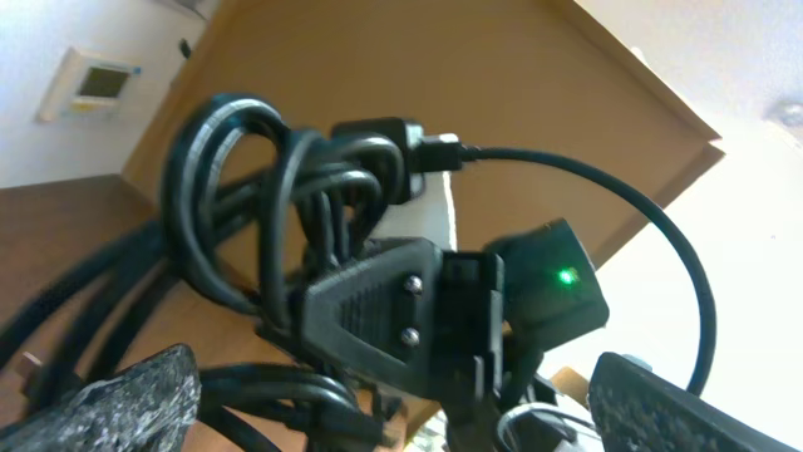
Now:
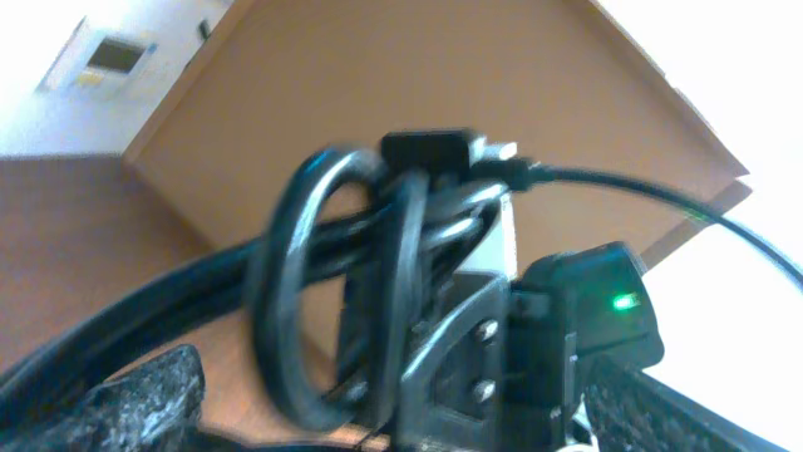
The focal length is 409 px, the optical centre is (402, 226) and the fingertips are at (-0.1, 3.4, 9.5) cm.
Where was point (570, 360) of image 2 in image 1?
[496, 314]
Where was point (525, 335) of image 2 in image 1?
[455, 295]
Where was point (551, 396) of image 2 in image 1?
[479, 345]
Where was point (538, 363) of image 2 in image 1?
[467, 317]
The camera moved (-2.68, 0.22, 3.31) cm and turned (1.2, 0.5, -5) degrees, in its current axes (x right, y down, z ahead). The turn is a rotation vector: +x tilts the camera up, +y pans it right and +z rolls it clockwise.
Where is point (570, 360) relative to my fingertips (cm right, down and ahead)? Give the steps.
In image 1: (496, 314)
Lens distortion: small
With the camera's turn undone = (496, 314) rotated by (-1.2, -0.5, 5) degrees = (484, 331)
Shift in x = 484 - 570 = -86 px
Pixels from centre = 484 - 402 = 82 px
Depth = (focal length * move right - pixels from centre * move ahead) / shift = (409 * (-2.68) - 82 * 3.31) / (-86) = (-1096.12 - 271.42) / (-86) = -1367.54 / (-86) = 15.9 cm
Right of the camera = (x - centre x) * depth / focal length = (570 - 402) * 15.9 / 409 = 6.5 cm
Down from the camera = (y - centre y) * depth / focal length = (360 - 226) * 15.9 / 409 = 5.2 cm
Offset = (right, down, depth) - fingertips = (6.5, 5.2, 15.9) - (-0.1, 3.4, 9.5) = (6.6, 1.8, 6.4) cm
Would the fingertips close on that exact spot? no
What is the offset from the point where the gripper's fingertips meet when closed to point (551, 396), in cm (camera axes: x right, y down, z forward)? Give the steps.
In image 1: (479, 345)
Lens distortion: small
With the camera's turn undone = (479, 345) rotated by (-1.2, -0.5, 5) degrees = (465, 360)
Shift in x = 465 - 551 = -86 px
Pixels from centre = 465 - 402 = 63 px
Depth = (focal length * move right - pixels from centre * move ahead) / shift = (409 * (-2.68) - 63 * 3.31) / (-86) = (-1096.12 - 208.53) / (-86) = -1304.65 / (-86) = 15.2 cm
Right of the camera = (x - centre x) * depth / focal length = (551 - 402) * 15.2 / 409 = 5.5 cm
Down from the camera = (y - centre y) * depth / focal length = (396 - 226) * 15.2 / 409 = 6.3 cm
Offset = (right, down, depth) - fingertips = (5.5, 6.3, 15.2) - (-0.1, 3.4, 9.5) = (5.6, 2.9, 5.7) cm
Would the fingertips close on that exact spot? no
